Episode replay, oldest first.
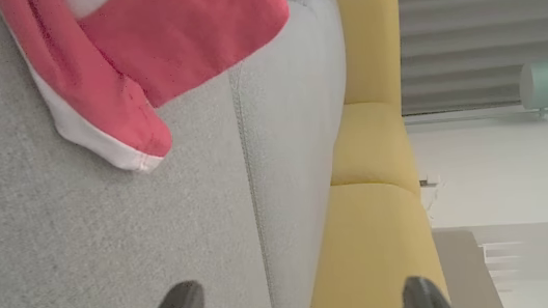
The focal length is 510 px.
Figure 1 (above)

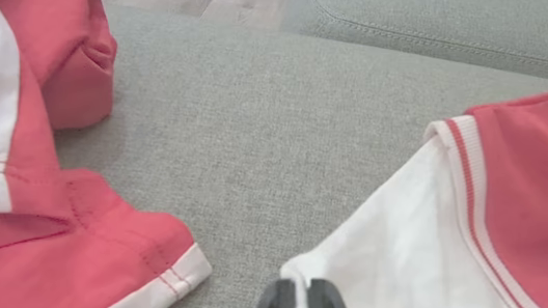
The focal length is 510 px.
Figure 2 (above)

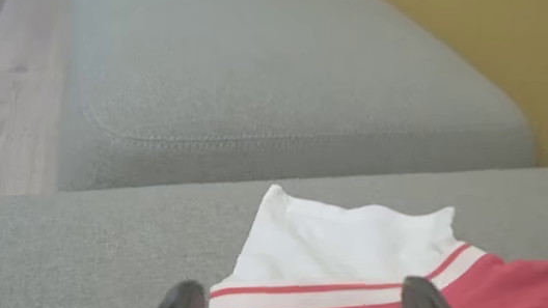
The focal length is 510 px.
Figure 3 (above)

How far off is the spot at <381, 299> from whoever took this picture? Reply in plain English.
Seen from the camera, the spot at <381, 299> lies at a depth of 0.26m.
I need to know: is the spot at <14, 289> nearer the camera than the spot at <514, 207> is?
Yes.
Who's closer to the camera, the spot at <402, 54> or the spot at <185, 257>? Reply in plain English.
Between the spot at <402, 54> and the spot at <185, 257>, the one closer to the camera is the spot at <185, 257>.
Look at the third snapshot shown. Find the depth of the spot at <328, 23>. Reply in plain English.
The spot at <328, 23> lies at roughly 0.76m from the camera.
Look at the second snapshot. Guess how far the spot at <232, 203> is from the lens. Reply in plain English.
The estimated depth of the spot at <232, 203> from the camera is 0.20m.
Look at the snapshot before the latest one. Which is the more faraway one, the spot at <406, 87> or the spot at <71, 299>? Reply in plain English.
Comparing how far the spot at <406, 87> and the spot at <71, 299> are from the camera, the farther is the spot at <406, 87>.
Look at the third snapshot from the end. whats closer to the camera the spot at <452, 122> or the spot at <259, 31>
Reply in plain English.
In the comparison between the spot at <452, 122> and the spot at <259, 31>, the closer to the camera is the spot at <259, 31>.
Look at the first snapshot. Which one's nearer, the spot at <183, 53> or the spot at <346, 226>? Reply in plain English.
Of the spot at <183, 53> and the spot at <346, 226>, nearest the camera position is the spot at <183, 53>.
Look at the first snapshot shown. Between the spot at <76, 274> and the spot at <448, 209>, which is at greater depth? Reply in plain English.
Of the spot at <76, 274> and the spot at <448, 209>, the more distant from the viewpoint is the spot at <448, 209>.
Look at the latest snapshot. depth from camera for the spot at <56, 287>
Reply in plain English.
The photo places the spot at <56, 287> at a depth of 0.26m.
